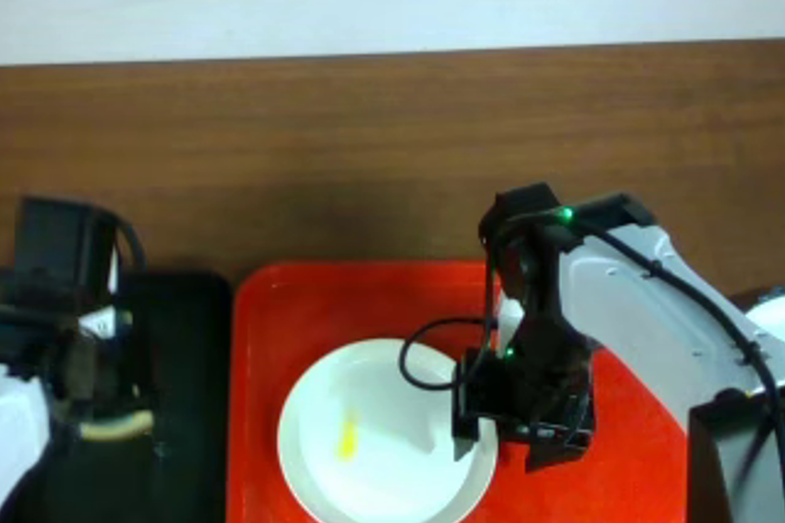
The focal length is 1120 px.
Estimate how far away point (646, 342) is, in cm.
60.9
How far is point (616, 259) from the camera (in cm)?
64.9
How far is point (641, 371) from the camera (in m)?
0.628
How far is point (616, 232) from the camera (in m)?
0.673
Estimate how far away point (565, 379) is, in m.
0.791
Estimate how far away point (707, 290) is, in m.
0.609
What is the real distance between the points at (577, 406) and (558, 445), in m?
0.033
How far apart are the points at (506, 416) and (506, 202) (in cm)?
15.5
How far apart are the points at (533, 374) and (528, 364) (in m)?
0.008
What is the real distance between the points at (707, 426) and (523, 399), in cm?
30.4
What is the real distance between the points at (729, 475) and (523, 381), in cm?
30.0
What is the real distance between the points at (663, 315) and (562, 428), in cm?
24.0
